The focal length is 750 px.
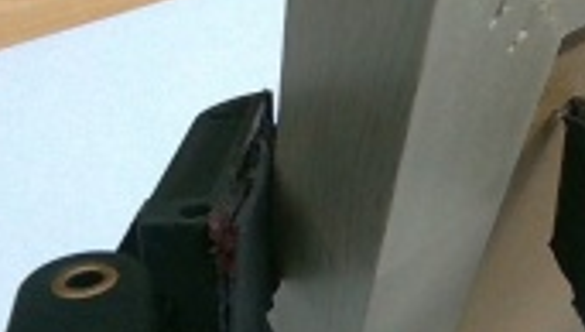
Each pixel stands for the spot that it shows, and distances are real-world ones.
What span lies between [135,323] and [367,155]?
2.9 centimetres

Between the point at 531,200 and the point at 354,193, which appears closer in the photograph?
the point at 354,193

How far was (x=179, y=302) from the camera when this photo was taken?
0.077m

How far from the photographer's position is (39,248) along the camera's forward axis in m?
0.268

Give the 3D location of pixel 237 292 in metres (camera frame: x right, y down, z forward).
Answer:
(-0.005, 0.013, 0.079)

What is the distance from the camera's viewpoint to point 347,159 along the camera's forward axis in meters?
0.081

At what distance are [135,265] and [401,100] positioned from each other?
30 mm

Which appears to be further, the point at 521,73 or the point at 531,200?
the point at 531,200

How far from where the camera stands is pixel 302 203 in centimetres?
9.1

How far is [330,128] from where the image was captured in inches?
3.20

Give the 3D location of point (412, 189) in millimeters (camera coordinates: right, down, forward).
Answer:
(13, 2, 78)

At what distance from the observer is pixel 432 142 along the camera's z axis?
75 millimetres

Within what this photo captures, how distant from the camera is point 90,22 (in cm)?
38.9

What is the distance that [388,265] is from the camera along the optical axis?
8.3 cm

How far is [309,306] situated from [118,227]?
19.2 centimetres

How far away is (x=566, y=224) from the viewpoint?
0.089 metres

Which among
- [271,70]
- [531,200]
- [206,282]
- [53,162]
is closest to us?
[206,282]

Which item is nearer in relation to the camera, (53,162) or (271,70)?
(53,162)

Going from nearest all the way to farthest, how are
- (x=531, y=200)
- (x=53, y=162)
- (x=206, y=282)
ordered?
1. (x=206, y=282)
2. (x=531, y=200)
3. (x=53, y=162)

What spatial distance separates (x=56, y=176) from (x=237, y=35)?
0.379 ft

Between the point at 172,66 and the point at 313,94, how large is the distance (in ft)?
0.876

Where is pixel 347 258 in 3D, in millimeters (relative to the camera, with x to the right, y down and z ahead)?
(7, 11, 86)

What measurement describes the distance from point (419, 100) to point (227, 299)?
2.8cm
